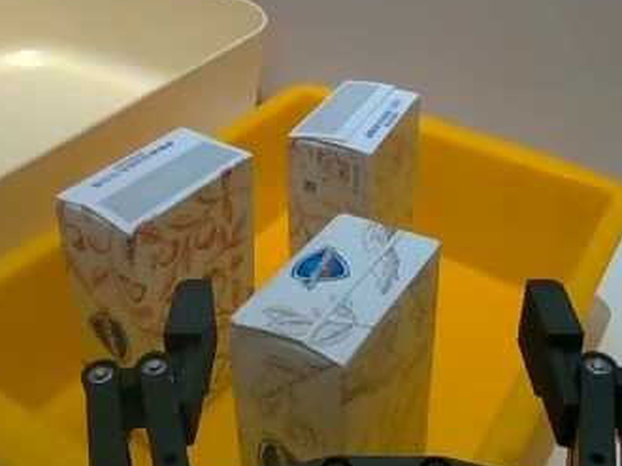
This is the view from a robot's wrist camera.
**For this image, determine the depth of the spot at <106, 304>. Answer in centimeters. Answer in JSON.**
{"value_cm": 24.8}

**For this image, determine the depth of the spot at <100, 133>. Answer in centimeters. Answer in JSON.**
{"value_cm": 33.0}

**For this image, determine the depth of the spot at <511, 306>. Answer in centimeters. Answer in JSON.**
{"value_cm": 35.6}

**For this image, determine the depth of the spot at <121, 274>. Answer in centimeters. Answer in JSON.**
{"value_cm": 23.5}

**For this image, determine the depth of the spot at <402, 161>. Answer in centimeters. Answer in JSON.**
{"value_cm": 31.0}

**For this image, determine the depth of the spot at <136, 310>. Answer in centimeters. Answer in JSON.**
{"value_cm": 23.9}

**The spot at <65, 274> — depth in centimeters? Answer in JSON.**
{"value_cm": 27.5}

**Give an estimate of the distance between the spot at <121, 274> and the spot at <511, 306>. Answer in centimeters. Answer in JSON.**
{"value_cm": 19.8}

